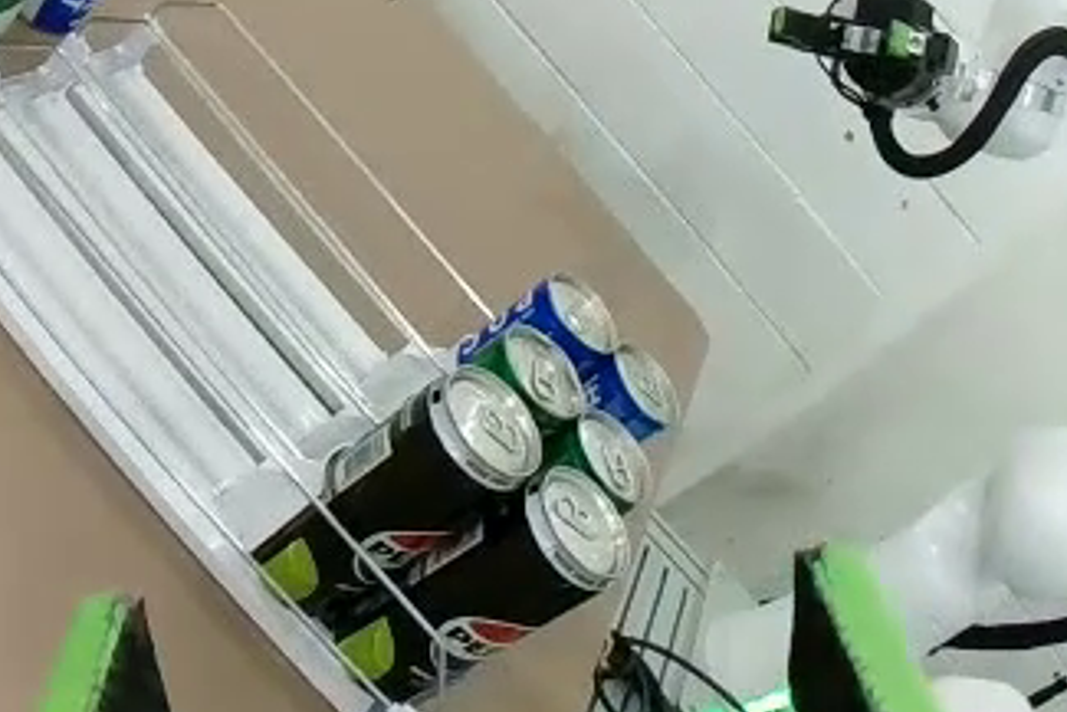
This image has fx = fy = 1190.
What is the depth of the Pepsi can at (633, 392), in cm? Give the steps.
Actual size ≈ 4.7 cm
Endpoints: (605, 364), (668, 426)
Apparent size = sqrt((668 - 605)^2 + (426 - 364)^2) = 88 px
Distance from the camera = focal length * actual size / apparent size = 1190 * 4.7 / 88 = 63.6 cm
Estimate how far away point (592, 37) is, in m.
2.06
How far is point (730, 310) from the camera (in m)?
2.11
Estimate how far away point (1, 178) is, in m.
0.55
